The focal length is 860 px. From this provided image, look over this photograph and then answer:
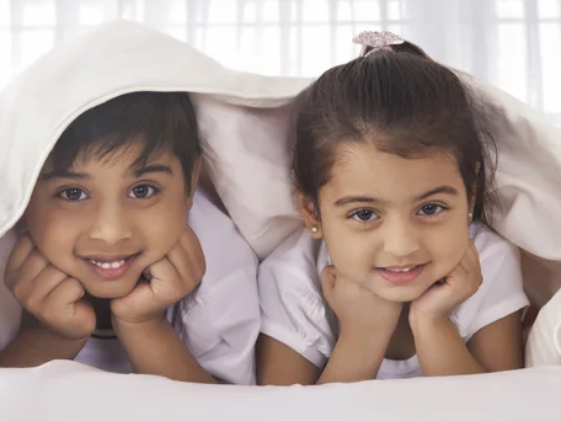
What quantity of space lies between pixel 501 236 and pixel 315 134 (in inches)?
11.3

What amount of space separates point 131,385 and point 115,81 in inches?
12.5

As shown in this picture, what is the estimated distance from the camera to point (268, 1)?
9.21 feet

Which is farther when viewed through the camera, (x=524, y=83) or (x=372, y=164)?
(x=524, y=83)

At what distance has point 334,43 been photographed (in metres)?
2.79

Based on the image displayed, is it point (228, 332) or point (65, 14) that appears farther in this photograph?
point (65, 14)

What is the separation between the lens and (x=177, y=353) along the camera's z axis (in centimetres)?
97

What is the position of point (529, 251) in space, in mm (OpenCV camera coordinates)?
(303, 50, 1049)

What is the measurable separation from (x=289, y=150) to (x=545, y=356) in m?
0.37

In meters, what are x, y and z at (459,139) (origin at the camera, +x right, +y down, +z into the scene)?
(0.19, -0.08, 0.93)

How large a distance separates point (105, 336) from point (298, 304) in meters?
0.24

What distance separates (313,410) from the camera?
69cm

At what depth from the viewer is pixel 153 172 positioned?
3.03 feet

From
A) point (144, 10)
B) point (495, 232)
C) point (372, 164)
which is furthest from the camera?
point (144, 10)

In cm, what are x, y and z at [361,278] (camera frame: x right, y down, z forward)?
(9, 8, 95)

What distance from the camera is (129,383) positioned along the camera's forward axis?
73cm

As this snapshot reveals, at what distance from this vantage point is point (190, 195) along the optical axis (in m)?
0.98

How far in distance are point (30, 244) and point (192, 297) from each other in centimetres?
20

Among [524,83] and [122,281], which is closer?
[122,281]

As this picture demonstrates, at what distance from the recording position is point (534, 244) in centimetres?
103

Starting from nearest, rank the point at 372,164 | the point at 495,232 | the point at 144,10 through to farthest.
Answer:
the point at 372,164 < the point at 495,232 < the point at 144,10

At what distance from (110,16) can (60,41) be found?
18cm

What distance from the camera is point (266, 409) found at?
0.69 meters
